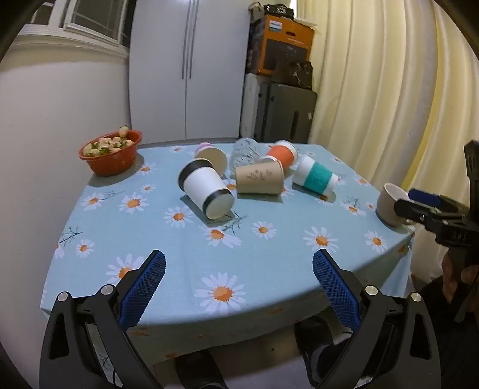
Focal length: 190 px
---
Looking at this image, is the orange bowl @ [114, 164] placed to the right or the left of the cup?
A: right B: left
B
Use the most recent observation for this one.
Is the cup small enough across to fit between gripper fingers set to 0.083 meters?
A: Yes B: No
A
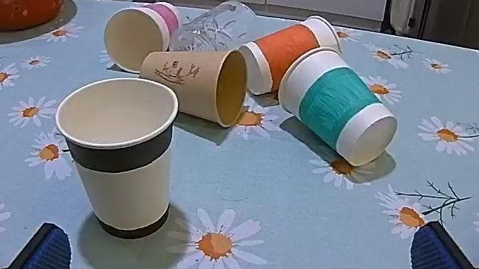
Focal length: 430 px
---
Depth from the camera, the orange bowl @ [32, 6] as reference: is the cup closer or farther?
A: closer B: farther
A
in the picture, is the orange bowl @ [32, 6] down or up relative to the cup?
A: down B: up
B
